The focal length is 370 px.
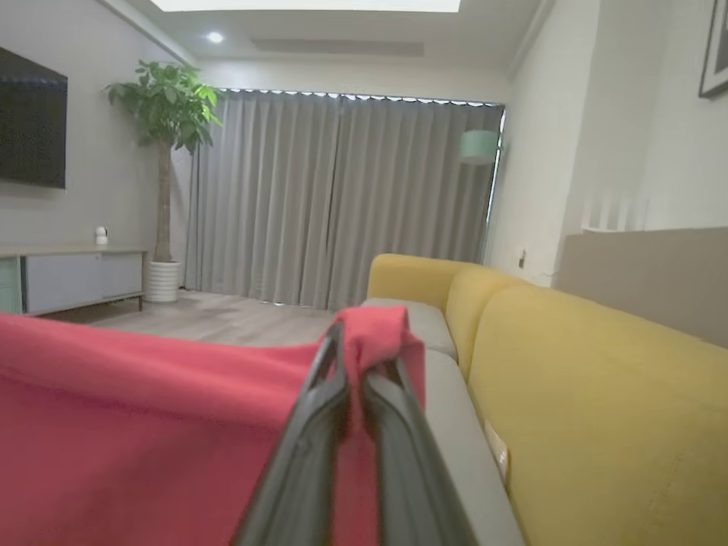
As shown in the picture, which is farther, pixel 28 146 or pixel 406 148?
pixel 406 148

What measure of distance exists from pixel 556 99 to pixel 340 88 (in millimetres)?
2182

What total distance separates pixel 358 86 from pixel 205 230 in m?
2.059

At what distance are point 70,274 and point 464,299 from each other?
7.526ft

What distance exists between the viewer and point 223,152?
3.827m

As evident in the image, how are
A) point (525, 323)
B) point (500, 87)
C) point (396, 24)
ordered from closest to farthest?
point (525, 323), point (396, 24), point (500, 87)

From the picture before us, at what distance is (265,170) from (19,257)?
2.259m

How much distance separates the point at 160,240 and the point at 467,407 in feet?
10.118

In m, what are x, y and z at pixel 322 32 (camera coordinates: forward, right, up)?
(3.141, -0.336, 1.933)

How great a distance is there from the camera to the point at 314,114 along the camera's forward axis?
3681mm

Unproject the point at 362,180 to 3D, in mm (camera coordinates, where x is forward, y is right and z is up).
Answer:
(3651, -22, 879)

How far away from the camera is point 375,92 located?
11.675 feet

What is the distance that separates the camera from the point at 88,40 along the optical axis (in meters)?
2.515

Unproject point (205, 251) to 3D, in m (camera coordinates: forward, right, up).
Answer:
(3.892, -1.654, 0.223)

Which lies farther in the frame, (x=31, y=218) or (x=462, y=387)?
(x=31, y=218)

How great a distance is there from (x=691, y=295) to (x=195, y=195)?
4028 mm

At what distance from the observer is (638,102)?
5.075ft

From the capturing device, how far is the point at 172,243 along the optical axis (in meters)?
3.626

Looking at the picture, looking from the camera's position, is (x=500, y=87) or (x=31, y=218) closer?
(x=31, y=218)

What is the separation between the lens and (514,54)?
3.137 meters

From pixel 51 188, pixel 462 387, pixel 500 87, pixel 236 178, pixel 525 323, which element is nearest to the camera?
pixel 525 323

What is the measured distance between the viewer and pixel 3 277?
5.945ft

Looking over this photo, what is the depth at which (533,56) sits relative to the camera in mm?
2626
